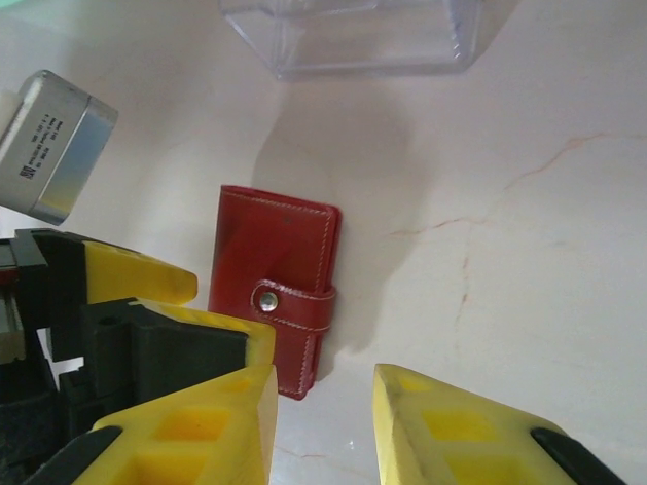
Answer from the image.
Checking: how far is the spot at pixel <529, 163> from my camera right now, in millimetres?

Roughly 162mm.

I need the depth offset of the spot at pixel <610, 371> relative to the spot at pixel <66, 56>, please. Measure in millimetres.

Roughly -168mm.

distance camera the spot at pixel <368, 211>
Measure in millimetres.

Roughly 199mm.

